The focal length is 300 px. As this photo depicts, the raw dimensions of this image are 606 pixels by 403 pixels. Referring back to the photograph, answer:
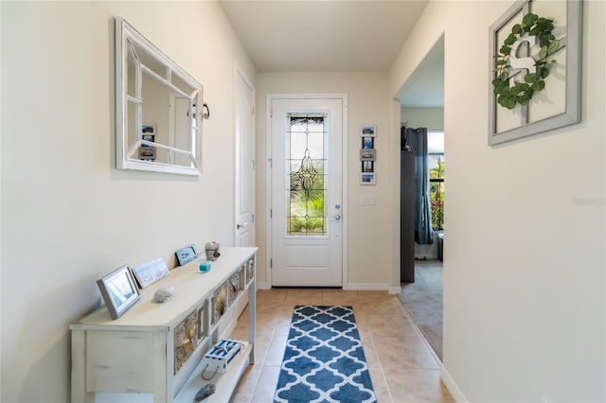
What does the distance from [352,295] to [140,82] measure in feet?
10.0

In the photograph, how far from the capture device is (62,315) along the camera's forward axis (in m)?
0.92

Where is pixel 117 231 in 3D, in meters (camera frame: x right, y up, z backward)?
(-0.73, -0.12, -1.17)

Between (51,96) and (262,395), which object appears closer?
(51,96)

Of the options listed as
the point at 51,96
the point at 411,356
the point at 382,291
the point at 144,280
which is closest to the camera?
the point at 51,96

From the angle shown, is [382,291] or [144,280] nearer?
[144,280]

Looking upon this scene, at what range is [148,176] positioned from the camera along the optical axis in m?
1.37

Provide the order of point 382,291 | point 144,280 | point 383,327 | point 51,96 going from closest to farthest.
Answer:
point 51,96 → point 144,280 → point 383,327 → point 382,291

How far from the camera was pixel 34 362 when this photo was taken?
33.1 inches

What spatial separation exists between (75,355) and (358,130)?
334 centimetres

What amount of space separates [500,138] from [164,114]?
5.30 ft

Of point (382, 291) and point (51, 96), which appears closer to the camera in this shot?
point (51, 96)

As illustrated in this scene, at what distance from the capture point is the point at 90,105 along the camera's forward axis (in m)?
1.02

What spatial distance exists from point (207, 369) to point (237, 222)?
1310mm

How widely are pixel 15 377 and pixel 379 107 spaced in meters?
3.69

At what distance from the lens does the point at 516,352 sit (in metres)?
1.24

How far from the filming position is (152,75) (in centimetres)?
139

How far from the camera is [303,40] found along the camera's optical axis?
2.87 m

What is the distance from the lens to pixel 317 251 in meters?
3.74

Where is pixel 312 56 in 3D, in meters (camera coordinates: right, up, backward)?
(0.11, 1.58, -3.22)

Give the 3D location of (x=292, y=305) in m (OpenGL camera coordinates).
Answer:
(-0.12, -1.13, -3.22)

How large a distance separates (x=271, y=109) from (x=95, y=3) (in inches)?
106

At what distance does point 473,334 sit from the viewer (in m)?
1.58
